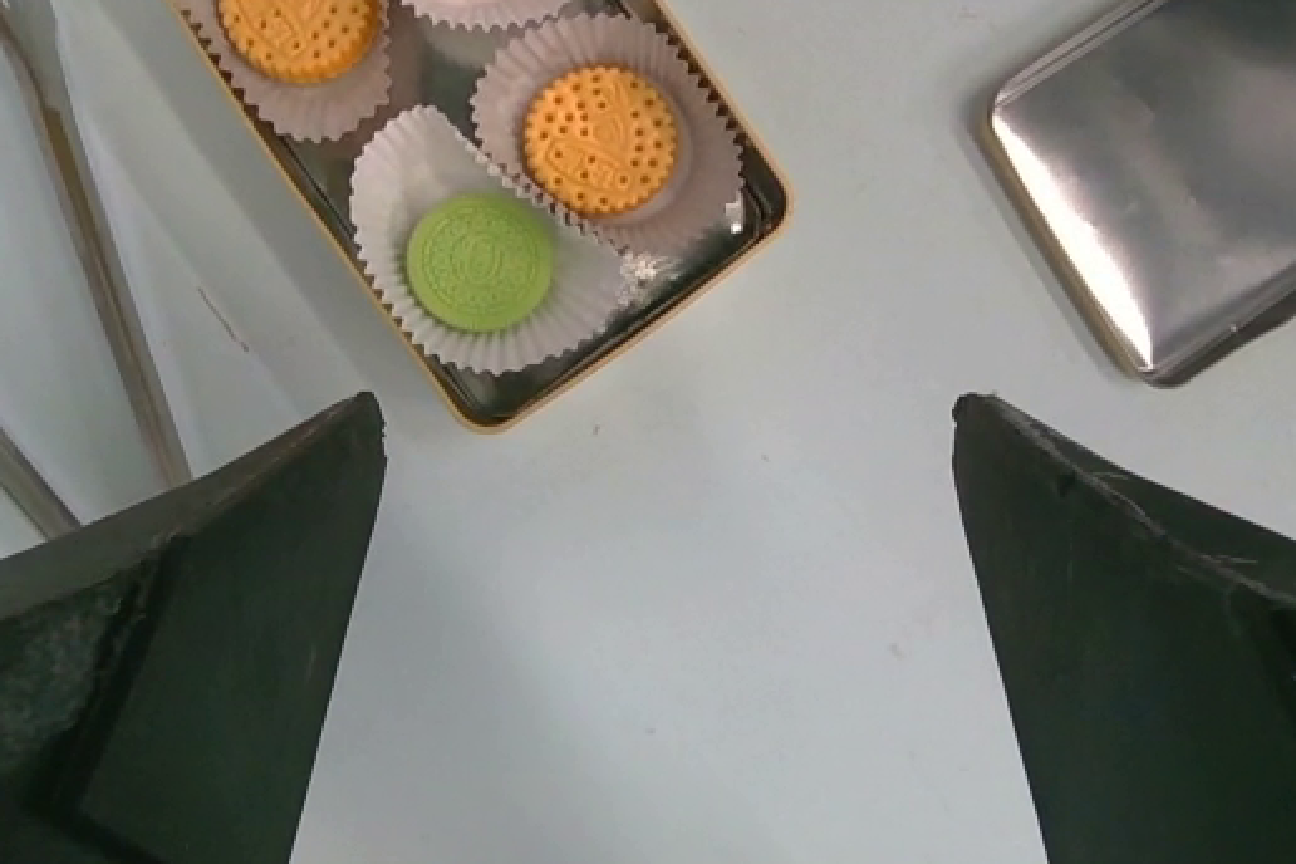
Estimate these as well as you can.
A grasp on the round orange cookie at <599, 129> requires a jaw opening of about 0.047 metres.
The width across the green cookie at <480, 254> works out to 0.045 metres.
The distance from the round orange cookie at <599, 129> to the green cookie at <480, 254> is 0.054 metres.
